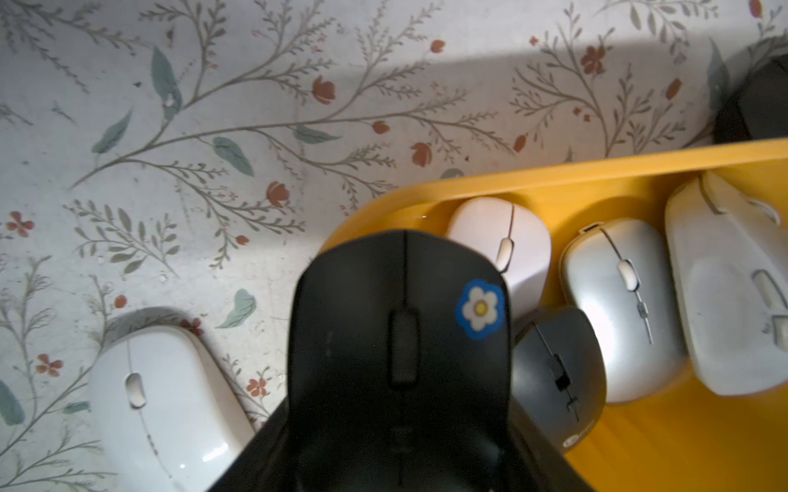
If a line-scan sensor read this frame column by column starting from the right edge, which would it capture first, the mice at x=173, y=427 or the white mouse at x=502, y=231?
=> the white mouse
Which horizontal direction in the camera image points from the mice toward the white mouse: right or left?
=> right
